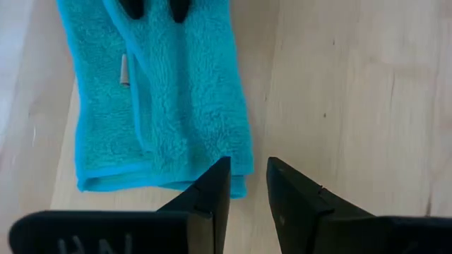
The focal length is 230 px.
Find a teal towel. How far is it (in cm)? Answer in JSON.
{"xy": [160, 127], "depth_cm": 13.5}
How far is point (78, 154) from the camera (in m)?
0.145
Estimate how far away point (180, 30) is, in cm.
14.1
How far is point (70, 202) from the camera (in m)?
0.157
